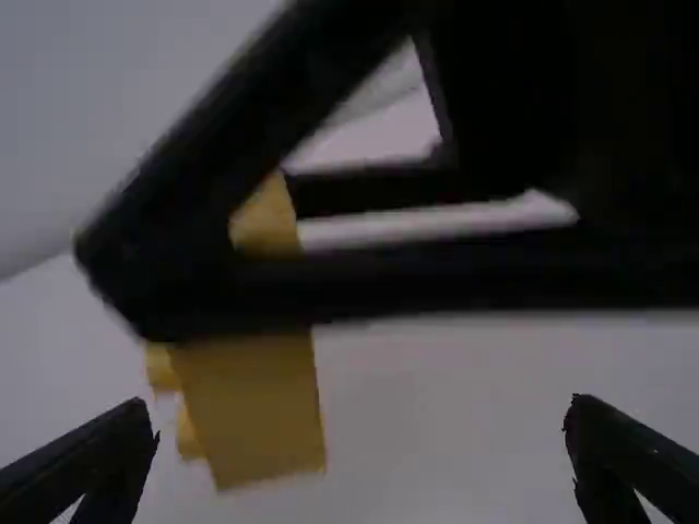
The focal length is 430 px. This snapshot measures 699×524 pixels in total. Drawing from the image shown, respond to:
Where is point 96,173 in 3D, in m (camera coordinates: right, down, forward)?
(-0.223, -0.079, 0.359)

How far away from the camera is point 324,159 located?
1.487 feet

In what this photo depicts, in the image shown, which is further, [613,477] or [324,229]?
[324,229]

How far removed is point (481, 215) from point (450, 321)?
0.12 meters

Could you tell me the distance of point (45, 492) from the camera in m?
0.06

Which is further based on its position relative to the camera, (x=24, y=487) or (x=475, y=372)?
(x=475, y=372)

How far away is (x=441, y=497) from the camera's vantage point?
0.888ft

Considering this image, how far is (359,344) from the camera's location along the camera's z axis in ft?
1.08

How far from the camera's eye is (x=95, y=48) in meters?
0.30

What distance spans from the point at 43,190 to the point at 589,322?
1.508ft

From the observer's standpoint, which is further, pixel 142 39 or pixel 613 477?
pixel 142 39

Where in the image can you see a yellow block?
(258, 411)

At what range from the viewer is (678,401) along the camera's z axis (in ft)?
1.04

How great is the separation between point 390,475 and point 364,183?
240mm

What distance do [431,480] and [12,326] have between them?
33.0 cm

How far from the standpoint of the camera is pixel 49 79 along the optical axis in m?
0.29

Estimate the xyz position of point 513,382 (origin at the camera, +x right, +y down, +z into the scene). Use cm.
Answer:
(11.6, 8.7, 31.8)

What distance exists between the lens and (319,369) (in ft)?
1.04
